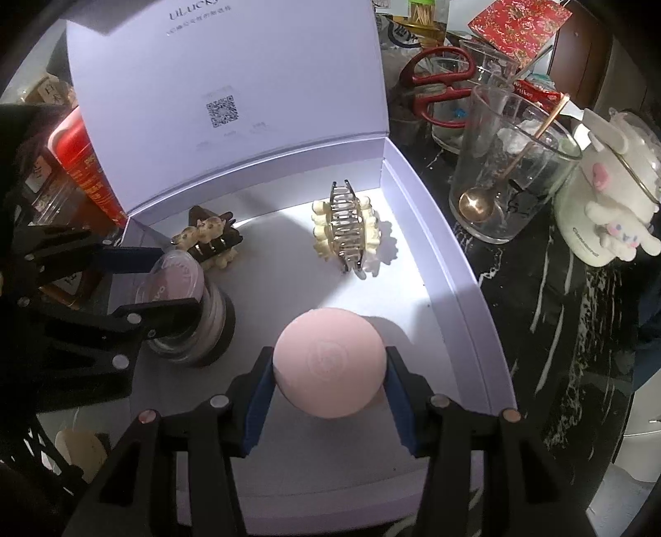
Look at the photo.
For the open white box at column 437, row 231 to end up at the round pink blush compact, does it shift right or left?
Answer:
Left.
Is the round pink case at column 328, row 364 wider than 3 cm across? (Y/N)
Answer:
Y.
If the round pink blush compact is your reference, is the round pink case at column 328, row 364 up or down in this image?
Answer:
Down.
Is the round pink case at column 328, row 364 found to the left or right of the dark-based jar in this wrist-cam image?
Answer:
Right.
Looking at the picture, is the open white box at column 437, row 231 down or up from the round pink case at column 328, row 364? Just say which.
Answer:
Up.
